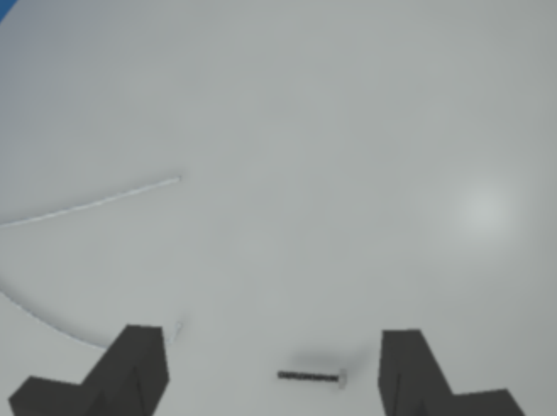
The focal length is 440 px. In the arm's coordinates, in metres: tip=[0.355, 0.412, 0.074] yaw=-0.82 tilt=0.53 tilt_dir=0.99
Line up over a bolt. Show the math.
Bolt: at (315, 377)
Going straight down, the gripper lands at: (313, 350)
Gap right in the picture ≈ 0.002 m
Gap up in the picture ≈ -0.015 m
Picture right, in the arm's axes = (cos(yaw), sin(yaw)) = (cos(-0.82), sin(-0.82)) = (0.682, -0.731)
Picture up, in the arm's axes = (-sin(yaw), cos(yaw)) = (0.731, 0.682)
Move = gap right * picture right + gap up * picture up = 0.002 * (0.682, -0.731) + (-0.015) * (0.731, 0.682) = (-0.010, -0.012) m
New position = tip + move = (0.355, 0.412) + (-0.010, -0.012) = (0.345, 0.400) m
Length of the move = sqrt((-0.010)^2 + (-0.012)^2) = 0.016 m
Lined up to begin with (within 0.02 m)? 0.016 < 0.02, so yes
